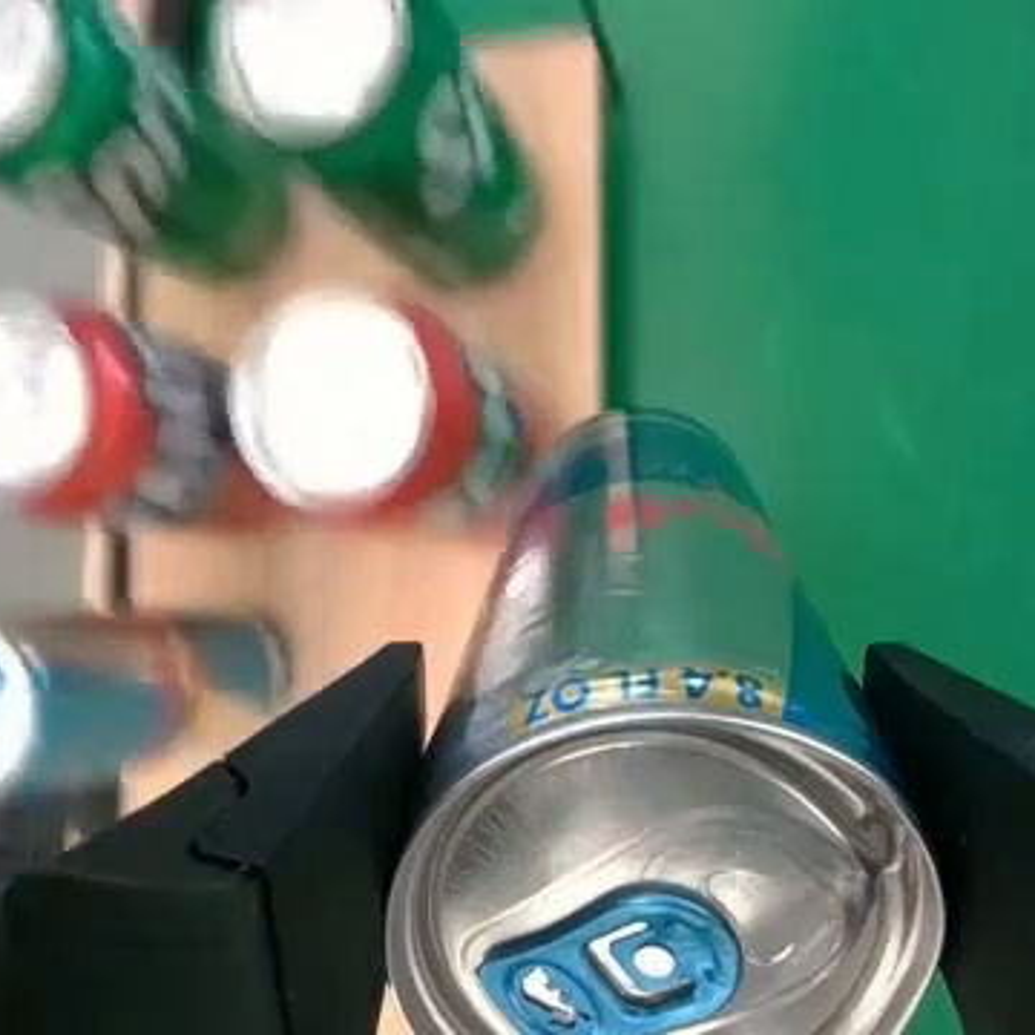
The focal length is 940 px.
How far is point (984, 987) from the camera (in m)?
0.08
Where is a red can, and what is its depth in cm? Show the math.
Pixel: (70, 403)
Opposite edges: (93, 516), (97, 307)
Apparent size = √((97 − 93)² + (516 − 307)²) = 209 px
Physical size ≈ 6.0 cm
Depth = focal length × physical size ÷ apparent size = 940 × 6.0 ÷ 209 = 27.0 cm
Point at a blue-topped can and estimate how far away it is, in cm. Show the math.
Pixel: (18, 702)
Opposite edges: (73, 613), (73, 786)
Apparent size = 786 − 613 = 173 px
Physical size ≈ 4.9 cm
Depth = focal length × physical size ÷ apparent size = 940 × 4.9 ÷ 173 = 26.6 cm
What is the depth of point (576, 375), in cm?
36.1
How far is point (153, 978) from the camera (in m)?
0.05
